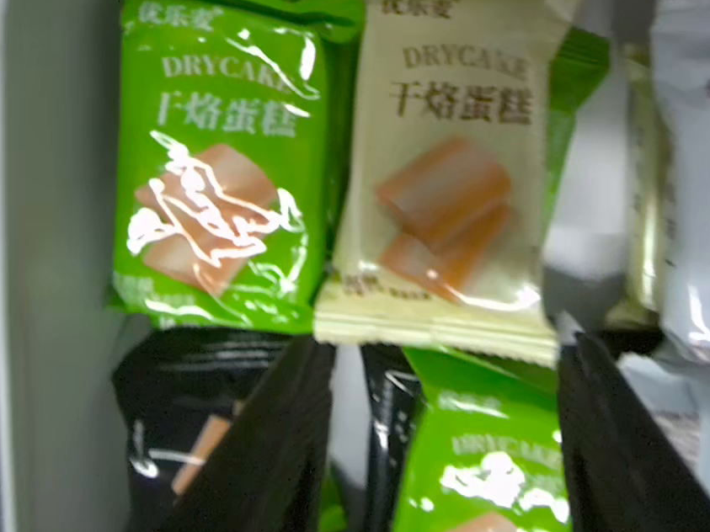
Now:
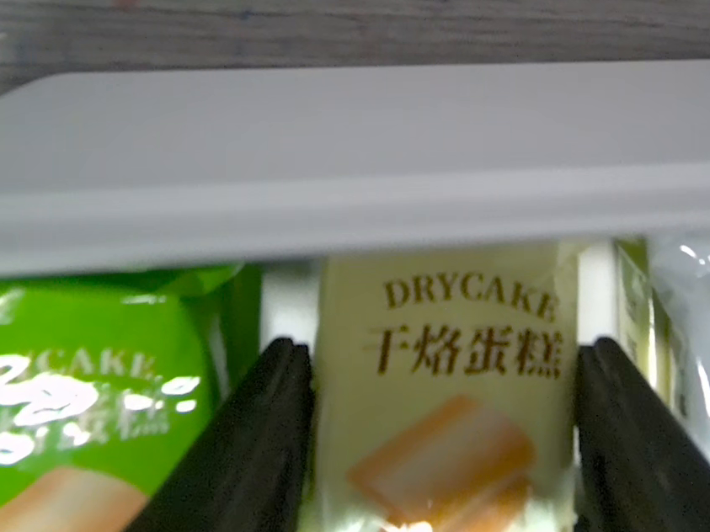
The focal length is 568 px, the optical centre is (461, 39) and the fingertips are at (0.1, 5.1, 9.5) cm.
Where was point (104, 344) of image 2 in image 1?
[262, 61]
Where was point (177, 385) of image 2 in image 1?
[304, 105]
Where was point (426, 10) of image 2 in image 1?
out of view
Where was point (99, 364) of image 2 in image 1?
[258, 76]
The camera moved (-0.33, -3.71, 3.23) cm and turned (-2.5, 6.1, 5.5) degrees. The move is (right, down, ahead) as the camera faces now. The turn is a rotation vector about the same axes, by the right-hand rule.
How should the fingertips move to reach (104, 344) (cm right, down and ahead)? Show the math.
Same point in image 1: (262, 61)
Lens distortion: small
Without the rotation = (262, 61) rotated by (2.5, -6.1, -5.5) degrees = (194, 59)
Shift in y = 59 − 344 = -285 px
Pixels from centre = 59 − 39 = 20 px
Depth = (focal length × move down − pixels from centre × move ahead) / shift = (568 × (-3.71) − 20 × 3.23) / (-285) = (-2107.28 − 64.6) / (-285) = -2171.88 / (-285) = 7.6 cm
Right of the camera ≈ -4.8 cm
Down from the camera ≈ 3.8 cm
From the fingertips = (right, down, depth) − fingertips = (-4.8, 3.8, 7.6) − (0.1, 5.1, 9.5) = (-4.9, -1.3, -1.9) cm
Between the fingers? no
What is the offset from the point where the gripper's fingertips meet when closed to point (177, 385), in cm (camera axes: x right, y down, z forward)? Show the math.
Same point in image 1: (304, 105)
Lens distortion: small
Without the rotation = (304, 105) rotated by (2.5, -6.1, -5.5) degrees = (244, 100)
Shift in y = 100 − 385 = -285 px
Pixels from centre = 100 − 39 = 61 px
Depth = (focal length × move down − pixels from centre × move ahead) / shift = (568 × (-3.71) − 61 × 3.23) / (-285) = (-2107.28 − 197.03) / (-285) = -2304.31 / (-285) = 8.1 cm
Right of the camera ≈ -4.1 cm
Down from the camera ≈ 4.6 cm
From the fingertips = (right, down, depth) − fingertips = (-4.1, 4.6, 8.1) − (0.1, 5.1, 9.5) = (-4.2, -0.5, -1.4) cm
Between the fingers? maybe
